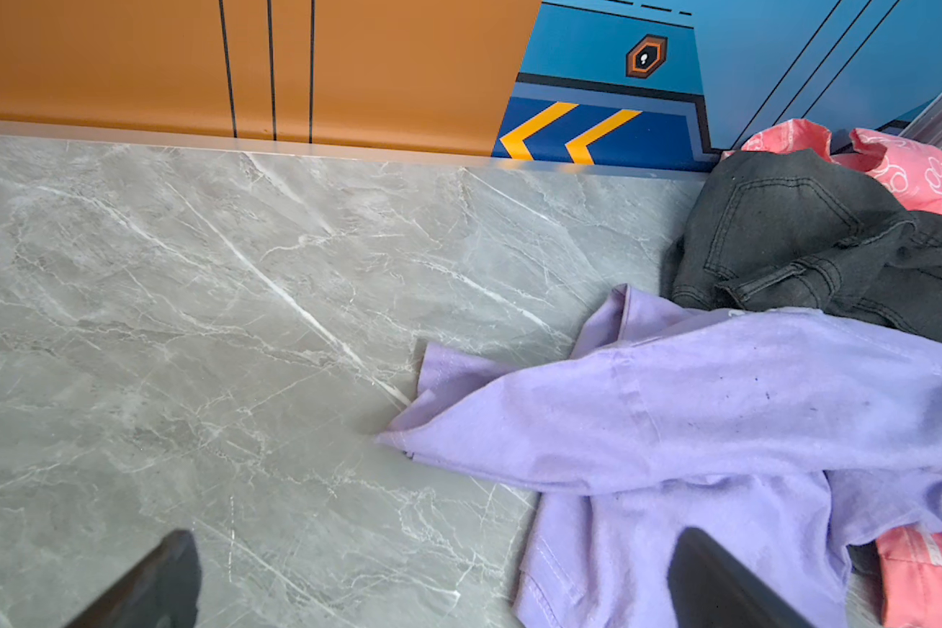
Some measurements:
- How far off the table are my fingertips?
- 200 mm.
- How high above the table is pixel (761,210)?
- 61 mm.
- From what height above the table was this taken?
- 303 mm.
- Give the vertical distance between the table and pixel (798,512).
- 34 mm.
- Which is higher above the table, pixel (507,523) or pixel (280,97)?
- Pixel (280,97).
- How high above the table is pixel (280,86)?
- 37 mm.
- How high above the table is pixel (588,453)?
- 24 mm.
